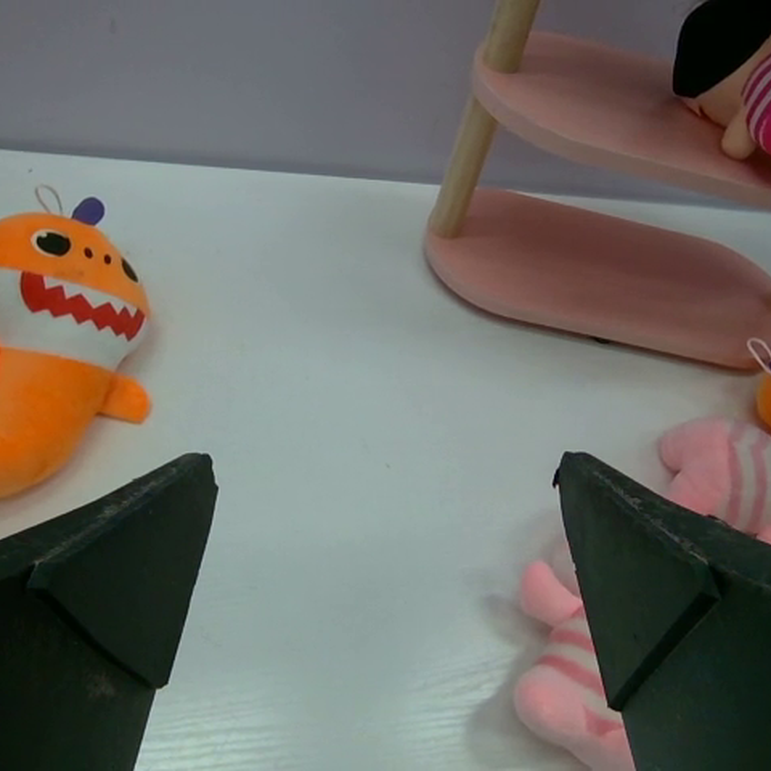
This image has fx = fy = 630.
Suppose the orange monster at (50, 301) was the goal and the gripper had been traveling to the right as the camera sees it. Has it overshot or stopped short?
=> overshot
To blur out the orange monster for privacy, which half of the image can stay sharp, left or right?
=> right
